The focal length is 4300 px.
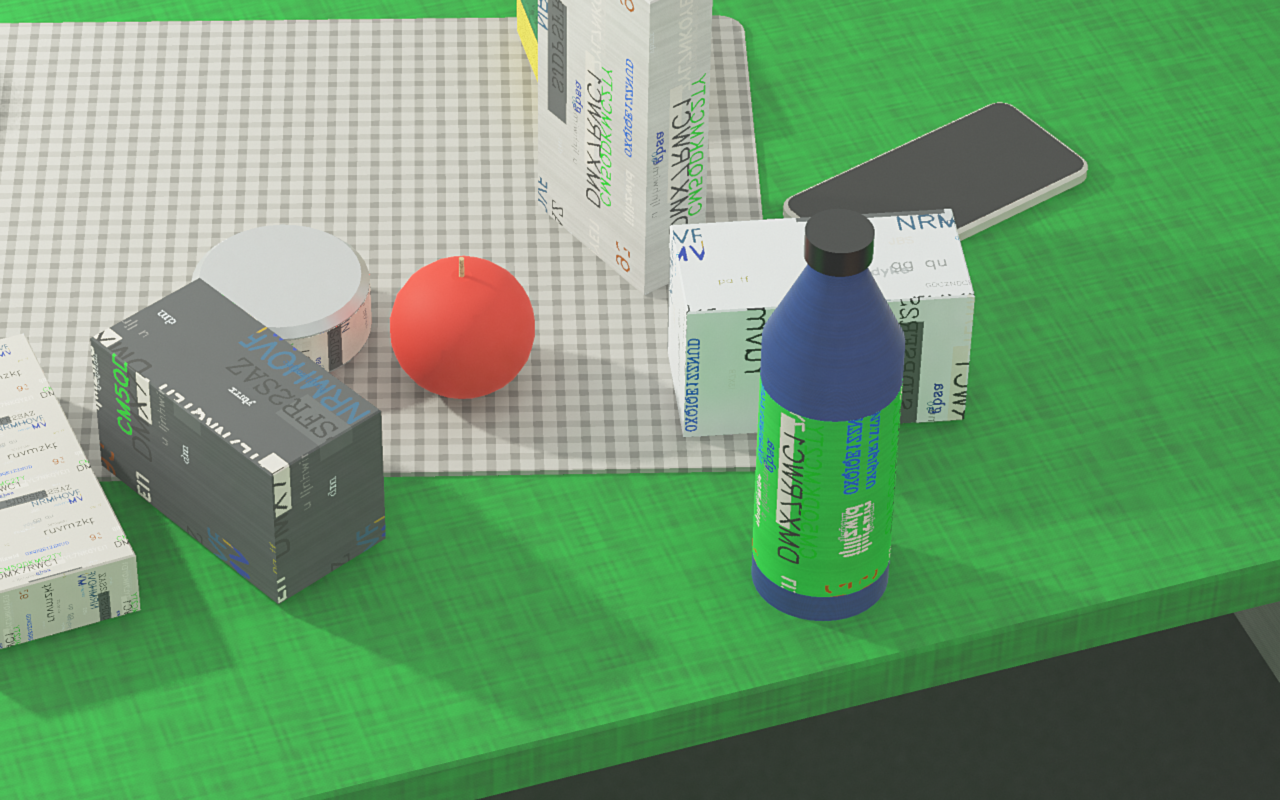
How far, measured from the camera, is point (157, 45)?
7.364ft

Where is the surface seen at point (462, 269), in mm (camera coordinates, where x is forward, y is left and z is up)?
(2003, 83, 61)

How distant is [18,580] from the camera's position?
74.35 inches

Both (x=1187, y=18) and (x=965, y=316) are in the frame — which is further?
(x=1187, y=18)

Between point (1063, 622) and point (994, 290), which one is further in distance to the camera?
point (994, 290)

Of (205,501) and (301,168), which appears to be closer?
(205,501)

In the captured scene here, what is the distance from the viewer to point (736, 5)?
228.4 centimetres

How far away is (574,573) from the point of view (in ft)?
6.40

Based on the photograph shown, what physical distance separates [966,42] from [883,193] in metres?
0.15

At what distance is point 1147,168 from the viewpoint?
2183mm

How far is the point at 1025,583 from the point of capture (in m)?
1.95

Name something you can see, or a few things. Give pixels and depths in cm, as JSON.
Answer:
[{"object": "bottle", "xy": [828, 430], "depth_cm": 185.5}, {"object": "phone", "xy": [956, 173], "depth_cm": 216.4}]

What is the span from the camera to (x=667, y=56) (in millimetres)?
2009

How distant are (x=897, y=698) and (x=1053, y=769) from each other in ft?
0.37

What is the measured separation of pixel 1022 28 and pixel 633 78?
328mm

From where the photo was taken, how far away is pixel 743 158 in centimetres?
218.0

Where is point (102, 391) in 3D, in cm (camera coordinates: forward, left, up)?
(196.1, 24.5, 0.4)

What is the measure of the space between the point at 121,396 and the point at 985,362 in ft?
1.37
